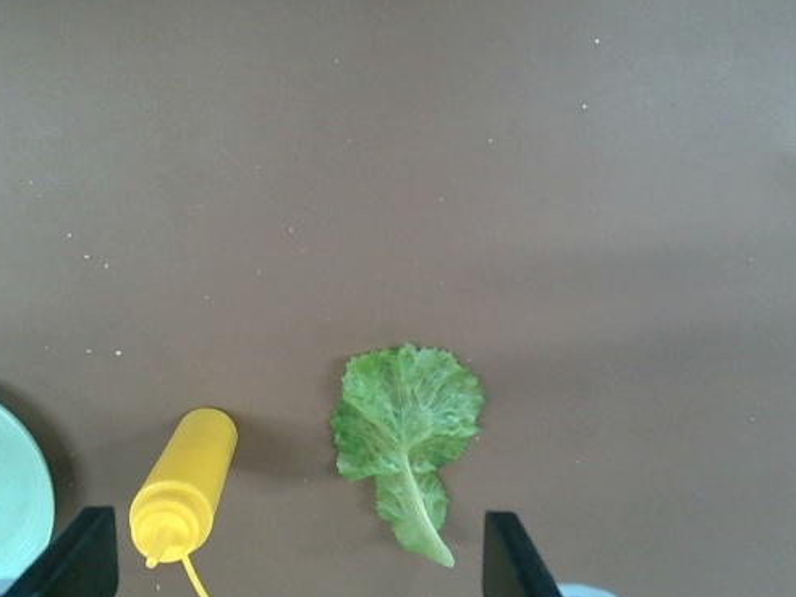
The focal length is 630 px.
If the bottle @ [178, 495] rolls and bumps the lettuce, does the lettuce get pushed right or left as the camera sees it? Format: JSON
Answer: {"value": "right"}
In the camera's view, shifting the gripper which way, left or right, would narrow the sideways gap to the lettuce? Format: JSON
Answer: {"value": "right"}
Which way should the bottle @ [178, 495] slide to reach the farther side edge of the photo, right or left? Format: JSON
Answer: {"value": "right"}
